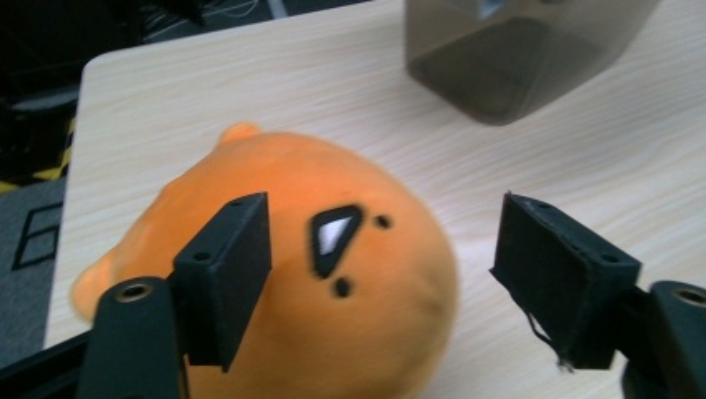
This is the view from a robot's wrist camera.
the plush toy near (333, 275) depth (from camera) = 11.5 centimetres
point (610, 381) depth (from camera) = 18.1 centimetres
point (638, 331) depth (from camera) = 6.4 centimetres
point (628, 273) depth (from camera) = 6.5 centimetres
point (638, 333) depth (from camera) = 6.4 centimetres
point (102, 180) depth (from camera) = 27.4 centimetres
